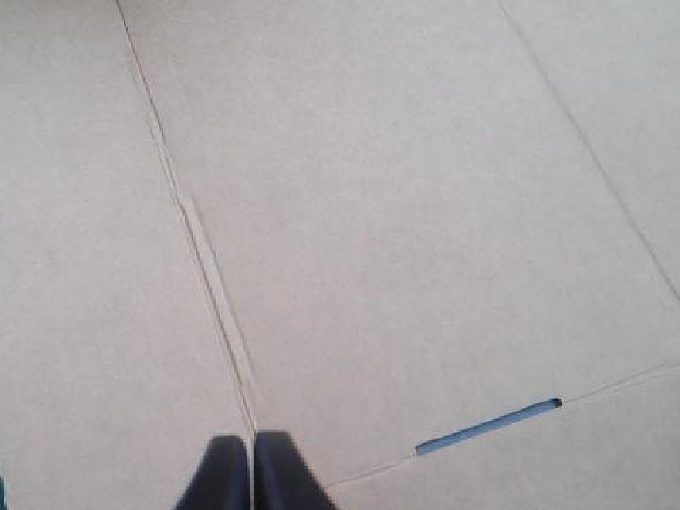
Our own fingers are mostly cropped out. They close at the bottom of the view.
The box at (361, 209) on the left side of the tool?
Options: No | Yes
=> No
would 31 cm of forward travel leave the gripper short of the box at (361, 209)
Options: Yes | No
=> No
